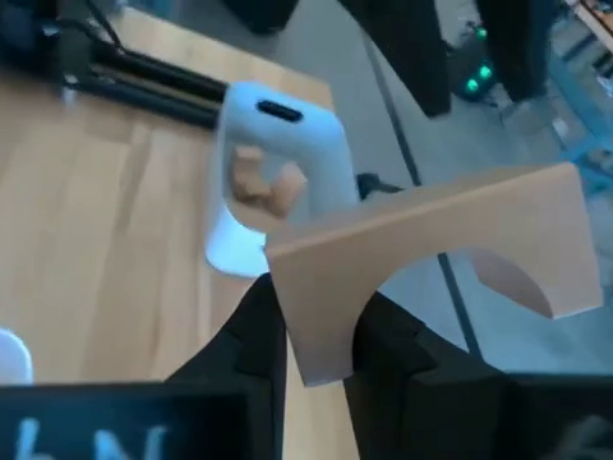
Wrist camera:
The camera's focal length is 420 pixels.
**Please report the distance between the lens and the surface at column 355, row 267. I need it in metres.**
0.084

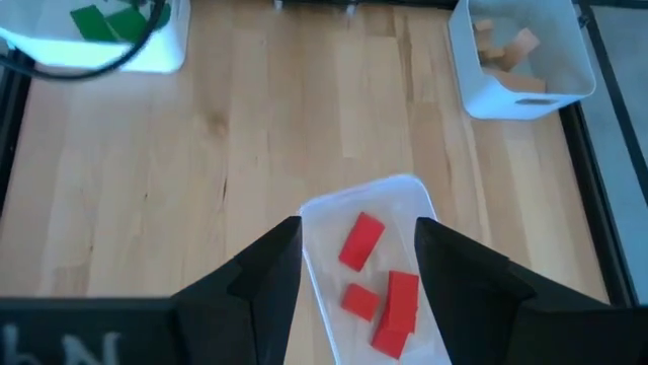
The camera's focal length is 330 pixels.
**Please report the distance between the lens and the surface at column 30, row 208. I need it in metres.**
0.353

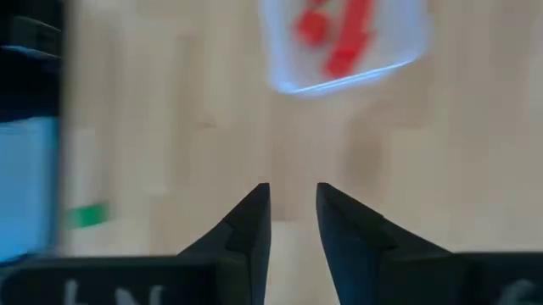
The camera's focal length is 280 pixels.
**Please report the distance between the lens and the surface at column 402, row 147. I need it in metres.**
0.313

